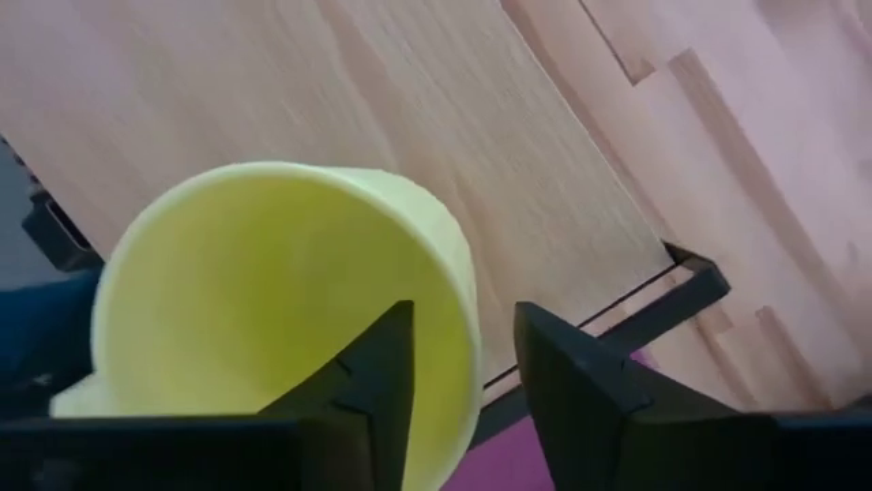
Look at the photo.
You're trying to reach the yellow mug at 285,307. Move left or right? left
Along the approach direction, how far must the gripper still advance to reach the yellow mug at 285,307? 1.2 inches
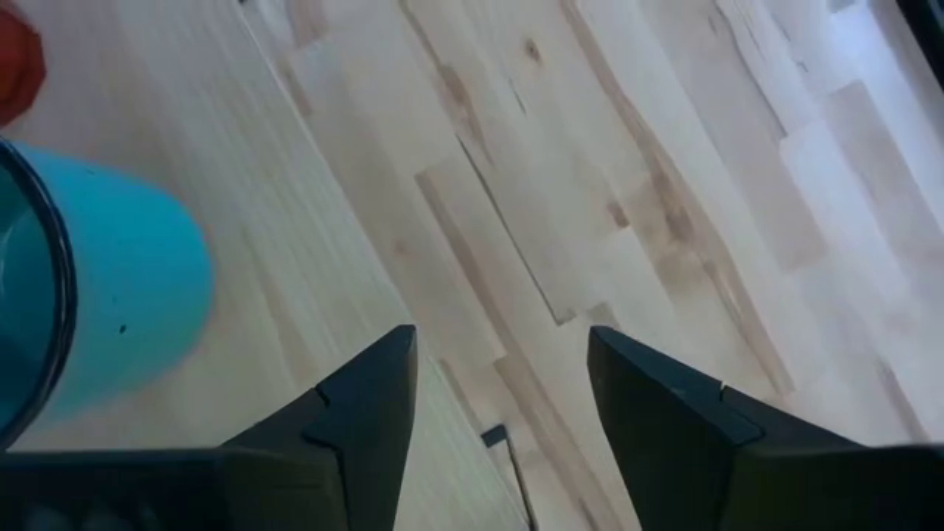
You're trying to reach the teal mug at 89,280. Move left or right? left
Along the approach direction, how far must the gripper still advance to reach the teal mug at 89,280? 1.2 inches
